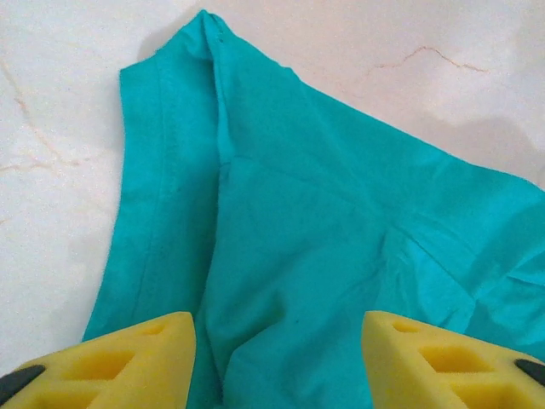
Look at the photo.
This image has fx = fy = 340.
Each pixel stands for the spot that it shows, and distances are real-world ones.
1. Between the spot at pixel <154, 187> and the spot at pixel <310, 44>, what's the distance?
The distance is about 0.127 metres.
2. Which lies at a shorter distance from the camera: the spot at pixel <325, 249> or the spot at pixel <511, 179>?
The nearer one is the spot at pixel <325, 249>.
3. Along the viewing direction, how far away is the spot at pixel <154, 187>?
0.149 metres from the camera.
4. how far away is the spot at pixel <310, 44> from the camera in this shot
About 0.200 metres.
